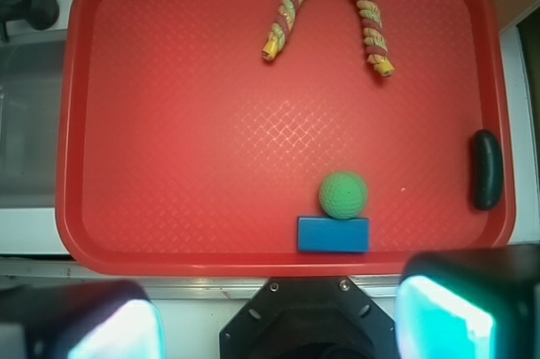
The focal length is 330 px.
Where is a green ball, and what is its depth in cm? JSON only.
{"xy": [343, 194], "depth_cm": 27.9}
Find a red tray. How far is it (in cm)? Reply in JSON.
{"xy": [180, 141], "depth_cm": 30.0}
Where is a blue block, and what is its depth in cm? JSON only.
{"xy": [333, 235], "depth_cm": 28.4}
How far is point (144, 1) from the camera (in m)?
0.312
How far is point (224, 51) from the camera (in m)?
0.307
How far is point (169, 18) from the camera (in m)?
0.310
